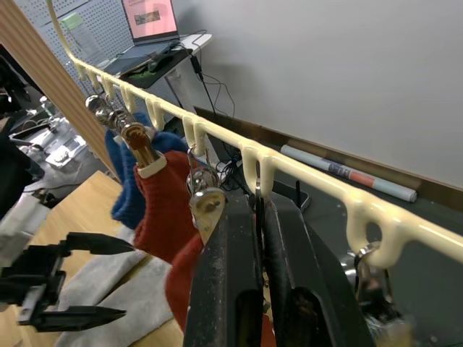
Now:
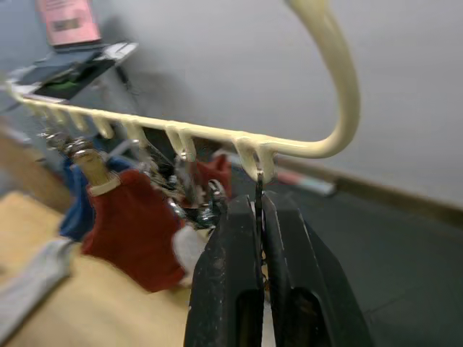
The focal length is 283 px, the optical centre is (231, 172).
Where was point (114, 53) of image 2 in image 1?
[191, 44]
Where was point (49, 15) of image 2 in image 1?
[133, 9]
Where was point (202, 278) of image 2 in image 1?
on the gripper
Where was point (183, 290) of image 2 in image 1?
hidden
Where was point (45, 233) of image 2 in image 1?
hidden
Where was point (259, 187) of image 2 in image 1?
on the gripper
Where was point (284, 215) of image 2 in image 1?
on the gripper
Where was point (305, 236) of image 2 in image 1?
on the gripper
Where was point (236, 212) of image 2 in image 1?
on the gripper
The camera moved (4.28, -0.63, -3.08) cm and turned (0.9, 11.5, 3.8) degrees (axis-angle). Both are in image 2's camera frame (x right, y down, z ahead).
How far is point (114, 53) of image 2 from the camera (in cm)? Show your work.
Same point in image 1: (191, 44)
Lens distortion: small
With the camera's turn undone = (191, 44) rotated by (-0.9, -11.5, -3.8) degrees = (122, 48)
Parallax in x = 122 - 114 = 8 px, too small to triangulate
Depth by eye: about 106.2 cm
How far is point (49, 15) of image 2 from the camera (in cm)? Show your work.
Same point in image 1: (133, 9)
Lens distortion: small
With the camera's turn undone = (133, 9) rotated by (-0.9, -11.5, -3.8) degrees = (53, 8)
Parallax in y = 8 - 15 = -7 px, too small to triangulate
Depth by eye: about 116.9 cm
